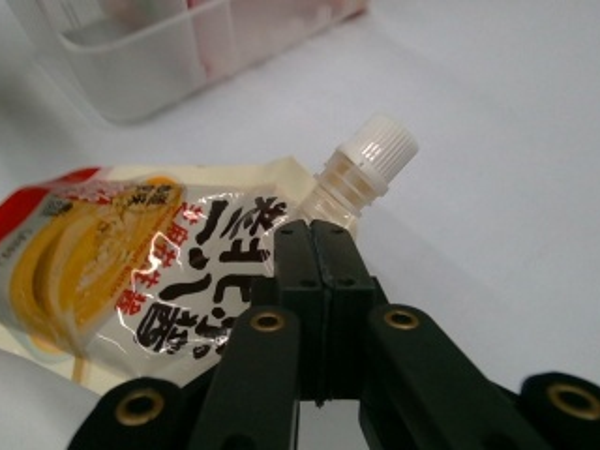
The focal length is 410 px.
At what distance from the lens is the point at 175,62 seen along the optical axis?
0.209 metres

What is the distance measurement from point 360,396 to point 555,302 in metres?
0.124

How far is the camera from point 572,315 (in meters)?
0.164

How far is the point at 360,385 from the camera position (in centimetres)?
8.0

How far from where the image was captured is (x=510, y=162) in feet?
0.700

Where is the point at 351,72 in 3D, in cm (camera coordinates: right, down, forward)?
(3.2, -9.5, 25.7)

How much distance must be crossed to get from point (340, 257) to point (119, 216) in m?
0.093

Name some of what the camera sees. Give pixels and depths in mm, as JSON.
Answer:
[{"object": "sauce pouch", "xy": [130, 272], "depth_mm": 127}]

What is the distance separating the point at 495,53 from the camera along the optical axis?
0.897 feet

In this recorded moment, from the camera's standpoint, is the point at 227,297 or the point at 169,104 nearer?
the point at 227,297

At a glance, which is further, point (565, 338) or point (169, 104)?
point (169, 104)

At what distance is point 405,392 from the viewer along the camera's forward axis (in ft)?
0.188

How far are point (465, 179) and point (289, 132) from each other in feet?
0.304

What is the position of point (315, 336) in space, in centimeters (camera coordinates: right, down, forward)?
(0.3, 2.1, 7.8)

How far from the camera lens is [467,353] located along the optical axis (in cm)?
15.3

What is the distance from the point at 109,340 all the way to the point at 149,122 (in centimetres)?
15.9

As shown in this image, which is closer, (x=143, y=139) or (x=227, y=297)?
(x=227, y=297)

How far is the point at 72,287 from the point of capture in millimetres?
128
